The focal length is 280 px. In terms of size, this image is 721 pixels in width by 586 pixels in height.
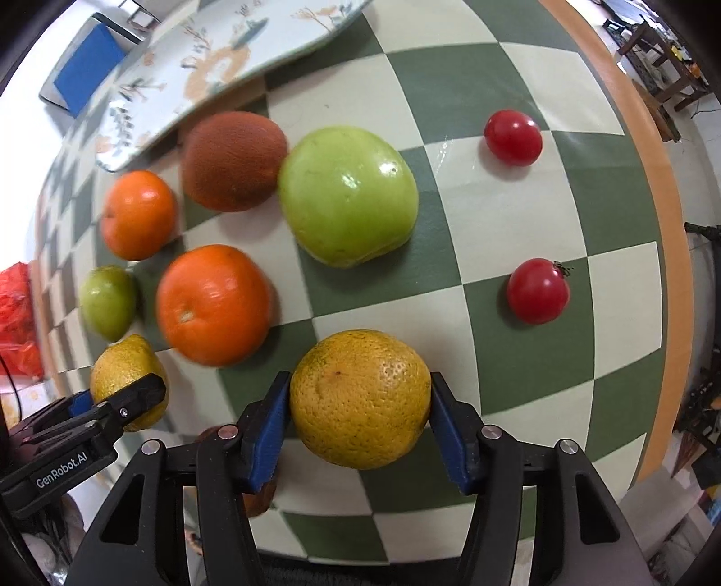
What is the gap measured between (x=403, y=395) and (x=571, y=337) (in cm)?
10.9

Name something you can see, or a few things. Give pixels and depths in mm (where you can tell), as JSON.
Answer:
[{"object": "red bag", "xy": [16, 316]}, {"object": "pale floor", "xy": [703, 149]}, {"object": "blue chair", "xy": [86, 68]}, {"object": "green-and-cream checked table", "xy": [518, 217], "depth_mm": 121}]

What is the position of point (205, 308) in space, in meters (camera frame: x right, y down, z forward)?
(-0.067, 0.001, 0.108)

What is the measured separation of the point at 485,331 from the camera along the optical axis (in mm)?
132

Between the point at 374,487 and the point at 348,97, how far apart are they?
244mm

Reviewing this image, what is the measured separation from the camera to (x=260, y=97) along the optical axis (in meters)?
0.137

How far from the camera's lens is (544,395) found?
12.9cm

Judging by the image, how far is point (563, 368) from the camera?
0.125 meters

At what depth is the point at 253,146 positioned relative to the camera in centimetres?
10.3

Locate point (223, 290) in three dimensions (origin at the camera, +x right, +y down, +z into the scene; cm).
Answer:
(-5.8, -0.7, 11.1)

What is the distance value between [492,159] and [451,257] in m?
0.059

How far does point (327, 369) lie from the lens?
97mm

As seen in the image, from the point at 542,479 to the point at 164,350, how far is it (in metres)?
0.239

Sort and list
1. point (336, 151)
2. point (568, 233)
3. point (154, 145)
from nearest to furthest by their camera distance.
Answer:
point (336, 151)
point (568, 233)
point (154, 145)

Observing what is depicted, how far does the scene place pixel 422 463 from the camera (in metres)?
0.149

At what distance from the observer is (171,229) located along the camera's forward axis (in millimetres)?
155

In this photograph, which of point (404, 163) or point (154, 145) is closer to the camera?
point (404, 163)

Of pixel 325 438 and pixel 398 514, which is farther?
pixel 398 514
